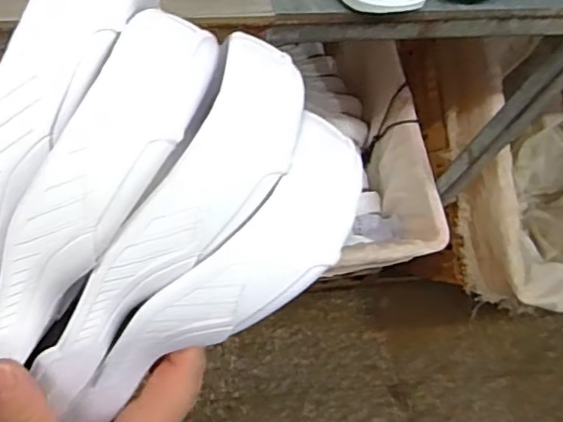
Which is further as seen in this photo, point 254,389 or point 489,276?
point 254,389

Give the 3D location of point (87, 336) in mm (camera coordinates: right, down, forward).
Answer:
(-83, 53, 253)

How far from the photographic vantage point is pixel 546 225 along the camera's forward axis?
1.302 m

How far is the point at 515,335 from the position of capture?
1509 millimetres

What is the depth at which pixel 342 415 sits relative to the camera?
4.468 feet

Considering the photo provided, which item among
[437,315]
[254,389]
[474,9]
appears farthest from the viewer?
[437,315]

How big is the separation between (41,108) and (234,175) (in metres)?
0.074

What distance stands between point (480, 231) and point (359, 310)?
467 millimetres

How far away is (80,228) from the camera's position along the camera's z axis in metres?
0.210

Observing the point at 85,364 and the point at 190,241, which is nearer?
the point at 190,241

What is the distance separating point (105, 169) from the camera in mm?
199

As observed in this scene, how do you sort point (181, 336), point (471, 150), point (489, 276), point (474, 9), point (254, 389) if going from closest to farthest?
point (181, 336) → point (474, 9) → point (471, 150) → point (489, 276) → point (254, 389)

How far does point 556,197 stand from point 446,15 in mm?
916

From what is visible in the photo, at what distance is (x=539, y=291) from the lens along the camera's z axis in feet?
3.302

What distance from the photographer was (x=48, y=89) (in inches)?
7.95

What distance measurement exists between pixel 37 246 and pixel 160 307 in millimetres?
54

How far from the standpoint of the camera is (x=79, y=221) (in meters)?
0.209

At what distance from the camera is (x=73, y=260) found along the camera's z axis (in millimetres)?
223

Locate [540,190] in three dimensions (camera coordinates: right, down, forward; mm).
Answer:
(568, -51, 1442)

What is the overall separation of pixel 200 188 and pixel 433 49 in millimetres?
1086

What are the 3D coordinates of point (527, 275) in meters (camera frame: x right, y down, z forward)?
(0.376, 0.096, 1.018)

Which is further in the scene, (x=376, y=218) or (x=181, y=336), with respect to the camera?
(x=376, y=218)
